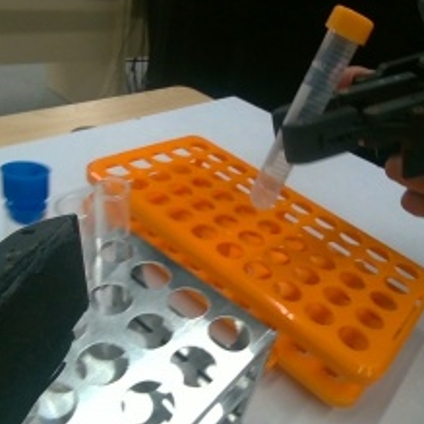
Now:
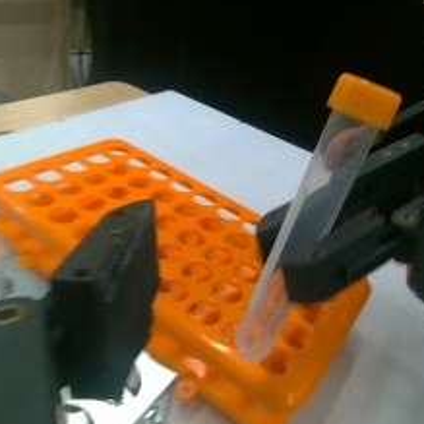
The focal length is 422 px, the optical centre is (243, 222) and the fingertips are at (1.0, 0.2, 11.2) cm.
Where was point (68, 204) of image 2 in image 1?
[160, 189]
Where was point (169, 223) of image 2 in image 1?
[248, 214]
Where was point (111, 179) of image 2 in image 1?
[194, 170]
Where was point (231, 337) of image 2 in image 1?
[312, 315]
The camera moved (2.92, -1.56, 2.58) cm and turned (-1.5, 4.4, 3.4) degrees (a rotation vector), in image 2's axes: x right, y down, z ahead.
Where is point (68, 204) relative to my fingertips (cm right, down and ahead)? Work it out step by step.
In image 1: (160, 189)
Lens distortion: small
Without the rotation = (160, 189) rotated by (1.5, -4.4, -3.4) degrees = (123, 183)
Shift in x = 123 - 68 = 55 px
Pixels from centre = 123 - 243 = -120 px
Depth = (focal length * move right - pixels from centre * move ahead) / shift = (422 * 2.92 - (-120) * 2.58) / 55 = (1232.24 - (-309.6)) / 55 = 1541.84 / 55 = 28.0 cm
Right of the camera = (x - centre x) * depth / focal length = (68 - 243) * 28.0 / 422 = -11.6 cm
Down from the camera = (y - centre y) * depth / focal length = (204 - 222) * 28.0 / 422 = -1.2 cm
Offset = (right, down, depth) - fingertips = (-11.6, -1.2, 28.0) - (1.0, 0.2, 11.2) = (-12.6, -1.4, 16.8) cm
Between the fingers? no
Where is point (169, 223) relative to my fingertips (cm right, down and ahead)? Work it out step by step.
In image 1: (248, 214)
Lens distortion: small
Without the rotation = (248, 214) rotated by (1.5, -4.4, -3.4) degrees = (215, 204)
Shift in x = 215 - 169 = 46 px
Pixels from centre = 215 - 243 = -28 px
Depth = (focal length * move right - pixels from centre * move ahead) / shift = (422 * 2.92 - (-28) * 2.58) / 46 = (1232.24 - (-72.24)) / 46 = 1304.48 / 46 = 28.4 cm
Right of the camera = (x - centre x) * depth / focal length = (169 - 243) * 28.4 / 422 = -5.0 cm
Down from the camera = (y - centre y) * depth / focal length = (223 - 222) * 28.4 / 422 = 0.1 cm
Offset = (right, down, depth) - fingertips = (-5.0, 0.1, 28.4) - (1.0, 0.2, 11.2) = (-6.0, -0.1, 17.2) cm
Between the fingers? no
